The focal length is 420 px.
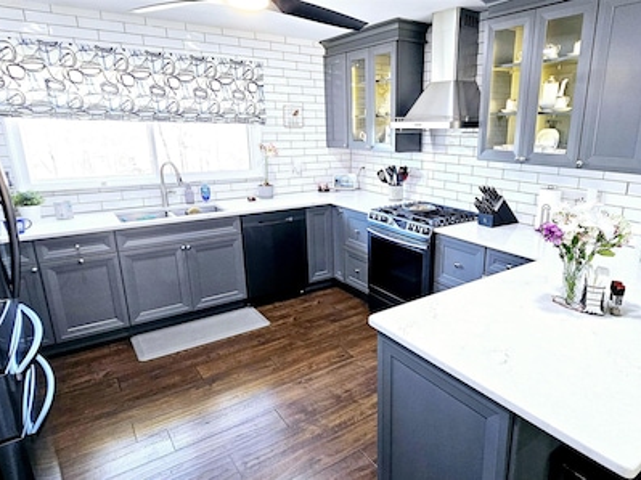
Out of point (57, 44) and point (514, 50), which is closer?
point (514, 50)

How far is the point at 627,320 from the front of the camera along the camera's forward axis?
1.36 m

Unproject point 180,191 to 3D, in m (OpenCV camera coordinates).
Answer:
(-1.15, -0.41, 3.83)

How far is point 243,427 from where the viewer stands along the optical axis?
2304 mm

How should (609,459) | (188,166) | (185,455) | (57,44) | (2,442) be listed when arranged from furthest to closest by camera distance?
(188,166)
(57,44)
(185,455)
(2,442)
(609,459)

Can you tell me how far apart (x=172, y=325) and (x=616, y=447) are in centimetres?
325

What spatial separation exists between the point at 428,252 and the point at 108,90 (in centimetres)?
261

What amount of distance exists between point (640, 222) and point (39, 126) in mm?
4059

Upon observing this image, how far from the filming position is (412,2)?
2.73 metres

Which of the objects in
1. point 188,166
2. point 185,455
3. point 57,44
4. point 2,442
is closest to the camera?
point 2,442

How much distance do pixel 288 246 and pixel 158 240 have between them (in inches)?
40.3

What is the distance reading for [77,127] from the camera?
3.45 m

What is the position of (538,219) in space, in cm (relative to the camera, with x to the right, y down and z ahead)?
(148, -14, 262)

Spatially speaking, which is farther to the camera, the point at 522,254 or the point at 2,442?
the point at 522,254

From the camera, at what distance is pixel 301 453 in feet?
6.85

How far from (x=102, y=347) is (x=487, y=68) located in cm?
330

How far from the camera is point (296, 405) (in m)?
2.45

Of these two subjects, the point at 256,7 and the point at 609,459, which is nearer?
the point at 609,459

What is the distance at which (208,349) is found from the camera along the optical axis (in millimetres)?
3146

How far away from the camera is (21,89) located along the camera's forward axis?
313 centimetres

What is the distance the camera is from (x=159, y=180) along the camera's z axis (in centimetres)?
375

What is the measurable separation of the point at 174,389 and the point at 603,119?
2899 mm

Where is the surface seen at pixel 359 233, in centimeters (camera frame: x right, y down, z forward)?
(36, -6, 364)
